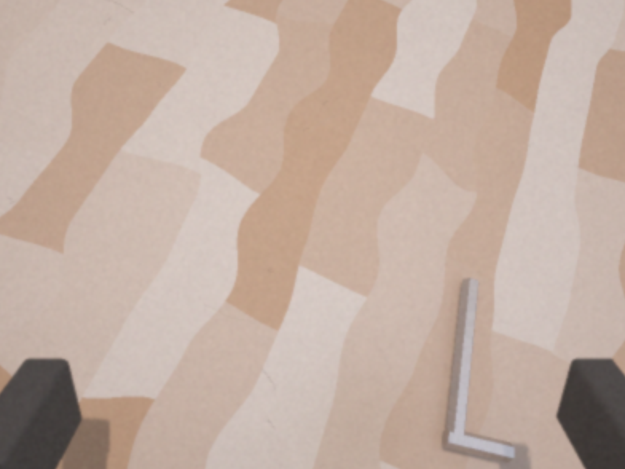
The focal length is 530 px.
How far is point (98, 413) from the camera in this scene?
0.129m

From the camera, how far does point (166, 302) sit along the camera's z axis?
0.142 metres

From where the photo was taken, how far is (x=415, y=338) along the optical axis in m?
0.151

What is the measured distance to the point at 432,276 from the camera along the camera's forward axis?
0.160 metres

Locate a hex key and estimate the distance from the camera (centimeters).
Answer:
(461, 386), 14.4 centimeters

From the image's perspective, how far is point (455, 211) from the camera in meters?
0.170

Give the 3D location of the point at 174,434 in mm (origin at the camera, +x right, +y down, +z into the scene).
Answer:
(-34, 49, 131)

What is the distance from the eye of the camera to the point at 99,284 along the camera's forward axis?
0.460 ft

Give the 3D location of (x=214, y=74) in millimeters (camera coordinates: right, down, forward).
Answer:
(-31, -51, 171)

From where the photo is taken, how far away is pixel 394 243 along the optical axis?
16.1 centimetres

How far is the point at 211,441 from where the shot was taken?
13.2 cm
